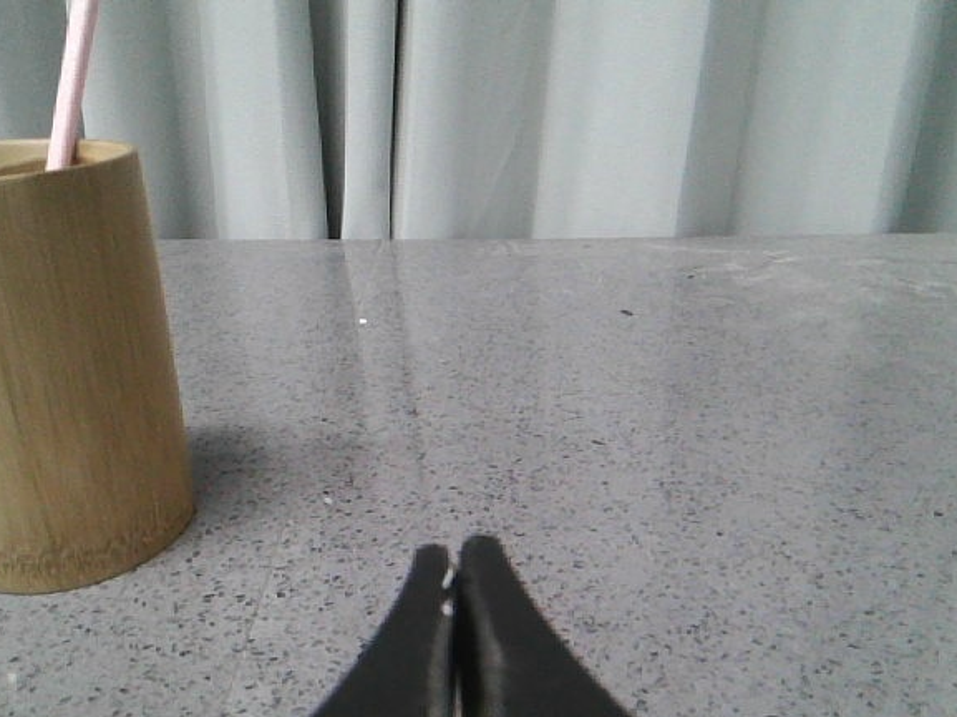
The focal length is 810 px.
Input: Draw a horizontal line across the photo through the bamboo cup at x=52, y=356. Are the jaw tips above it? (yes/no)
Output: no
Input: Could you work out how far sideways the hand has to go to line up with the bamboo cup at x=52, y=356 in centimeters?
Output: left: 11.6 centimeters
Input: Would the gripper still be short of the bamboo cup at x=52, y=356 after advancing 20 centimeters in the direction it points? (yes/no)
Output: no
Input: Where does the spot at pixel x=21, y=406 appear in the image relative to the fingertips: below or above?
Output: above
